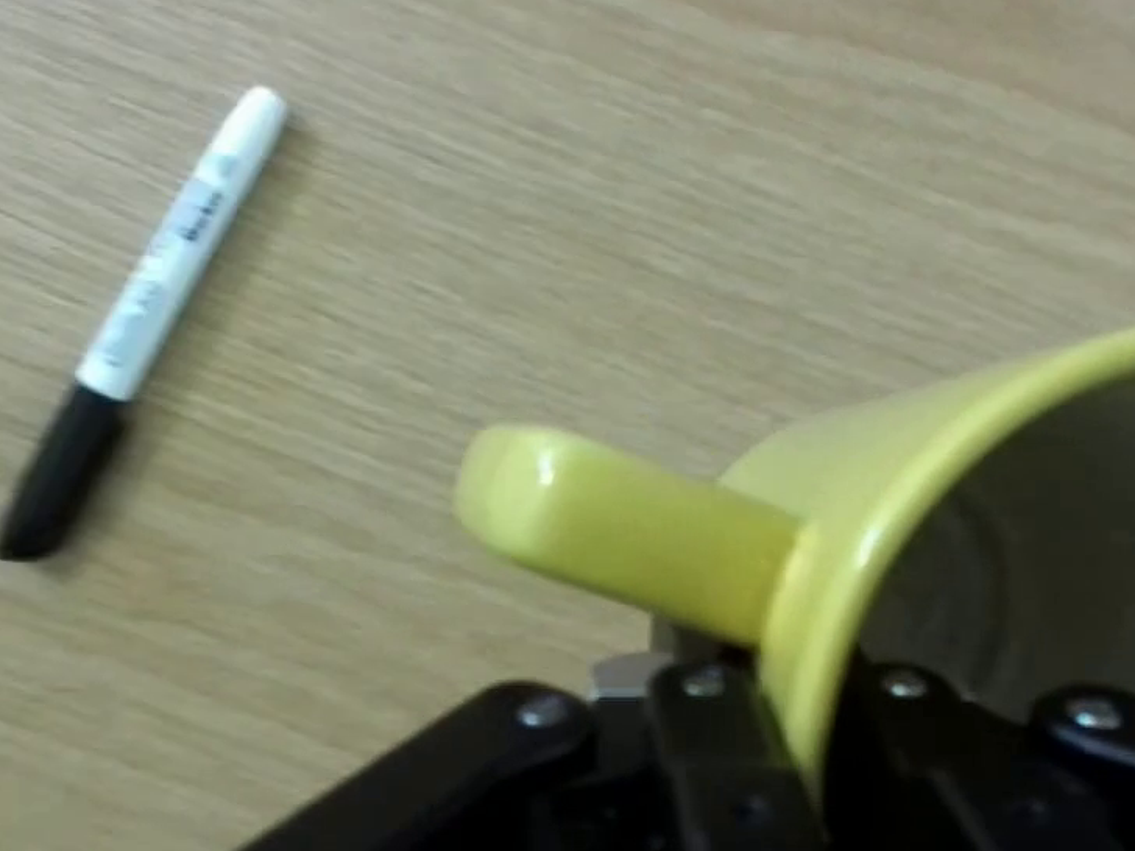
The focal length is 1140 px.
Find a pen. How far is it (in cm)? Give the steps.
Location: (75, 448)
Opposite edges: (16, 560), (263, 87)
Size in the image = sqrt((263 - 16)^2 + (560 - 87)^2) = 534 px
Physical size: about 13.5 cm
Distance = focal length * physical size / size in the image = 1140 * 13.5 / 534 = 28.8 cm
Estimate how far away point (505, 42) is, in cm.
27.8
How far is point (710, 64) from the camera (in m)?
0.28
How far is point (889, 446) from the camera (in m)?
0.13
